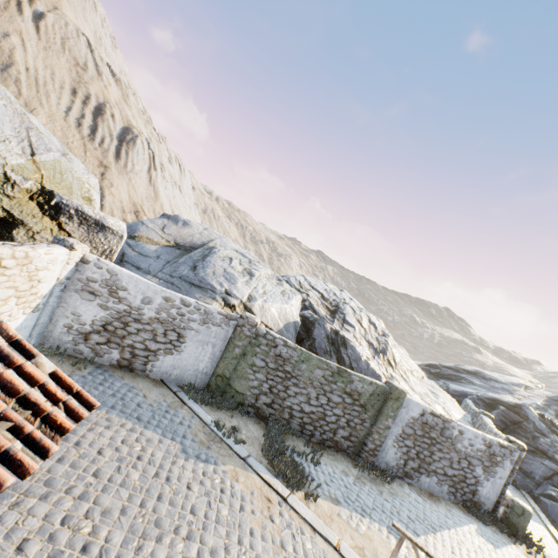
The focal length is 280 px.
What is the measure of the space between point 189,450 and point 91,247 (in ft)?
23.8

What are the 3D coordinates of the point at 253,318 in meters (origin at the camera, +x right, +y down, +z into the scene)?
(-0.93, 1.43, 10.07)

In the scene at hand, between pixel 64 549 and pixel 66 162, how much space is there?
12.9 meters

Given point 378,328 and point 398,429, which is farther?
point 378,328

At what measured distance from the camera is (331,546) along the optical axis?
6.29 m

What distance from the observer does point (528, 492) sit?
635 inches

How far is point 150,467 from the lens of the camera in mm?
6035

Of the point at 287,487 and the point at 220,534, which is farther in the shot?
the point at 287,487

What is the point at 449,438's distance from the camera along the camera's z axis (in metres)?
11.0

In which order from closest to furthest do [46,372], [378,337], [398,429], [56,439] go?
[56,439], [46,372], [398,429], [378,337]

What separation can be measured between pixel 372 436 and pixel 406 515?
237 centimetres

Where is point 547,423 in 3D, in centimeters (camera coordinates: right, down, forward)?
(1817, 975, 1884)

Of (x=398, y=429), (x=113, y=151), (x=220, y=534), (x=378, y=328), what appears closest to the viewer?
(x=220, y=534)

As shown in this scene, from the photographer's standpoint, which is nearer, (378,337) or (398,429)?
(398,429)

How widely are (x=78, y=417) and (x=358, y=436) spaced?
1072cm

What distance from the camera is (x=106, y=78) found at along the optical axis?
37562mm

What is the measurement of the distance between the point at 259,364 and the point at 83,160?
27.7 meters

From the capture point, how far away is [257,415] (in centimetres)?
1023

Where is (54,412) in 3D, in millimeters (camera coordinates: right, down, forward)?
(-1721, 1026, 2139)

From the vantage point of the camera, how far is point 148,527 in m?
4.85

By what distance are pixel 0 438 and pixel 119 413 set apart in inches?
250

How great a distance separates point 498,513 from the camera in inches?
461

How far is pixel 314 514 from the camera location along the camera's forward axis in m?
6.89
